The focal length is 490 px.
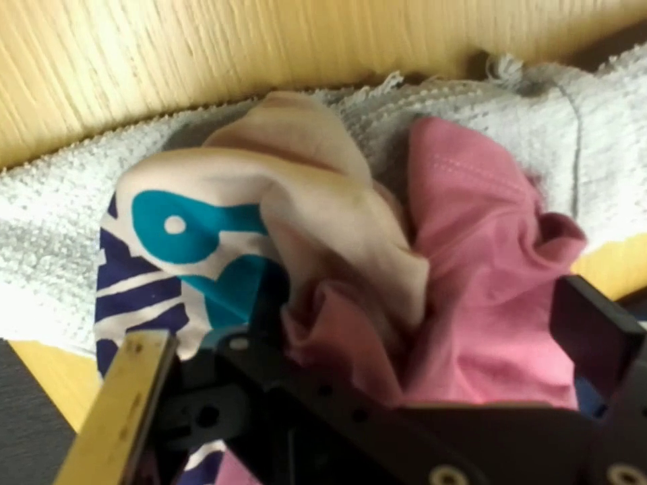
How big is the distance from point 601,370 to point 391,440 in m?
0.078

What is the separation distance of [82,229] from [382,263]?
125 millimetres

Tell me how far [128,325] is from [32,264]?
44 mm

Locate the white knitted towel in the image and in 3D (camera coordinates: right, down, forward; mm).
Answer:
(23, 249), at (-113, 3, 189)

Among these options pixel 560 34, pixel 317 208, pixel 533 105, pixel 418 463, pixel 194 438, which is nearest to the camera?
pixel 418 463

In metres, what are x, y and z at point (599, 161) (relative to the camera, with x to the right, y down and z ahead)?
(0.094, -0.028, 0.168)

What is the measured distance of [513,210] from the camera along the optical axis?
0.146m

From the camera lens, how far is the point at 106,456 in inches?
3.15

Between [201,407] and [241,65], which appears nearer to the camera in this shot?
[201,407]

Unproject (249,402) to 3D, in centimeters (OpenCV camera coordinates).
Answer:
(-1.6, 3.4, 10.5)

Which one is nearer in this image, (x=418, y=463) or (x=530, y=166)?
(x=418, y=463)

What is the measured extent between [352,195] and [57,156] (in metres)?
0.116

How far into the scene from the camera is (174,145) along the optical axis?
18.2 cm

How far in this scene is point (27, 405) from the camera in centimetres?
129.0

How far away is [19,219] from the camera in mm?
188

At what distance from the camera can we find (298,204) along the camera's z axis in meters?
0.136

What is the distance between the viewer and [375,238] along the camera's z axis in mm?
135

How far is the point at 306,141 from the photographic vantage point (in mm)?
148
